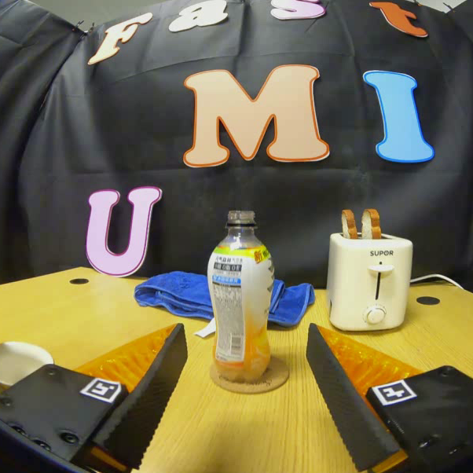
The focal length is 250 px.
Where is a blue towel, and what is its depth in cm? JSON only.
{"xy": [175, 291], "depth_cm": 49.6}
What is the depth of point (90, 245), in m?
0.722
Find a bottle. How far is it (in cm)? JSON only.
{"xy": [241, 267], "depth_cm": 21.6}
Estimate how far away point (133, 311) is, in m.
0.443
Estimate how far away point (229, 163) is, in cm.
63.3
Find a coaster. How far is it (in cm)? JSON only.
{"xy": [273, 379], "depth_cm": 24.5}
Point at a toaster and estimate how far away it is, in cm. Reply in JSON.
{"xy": [367, 262], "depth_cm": 34.0}
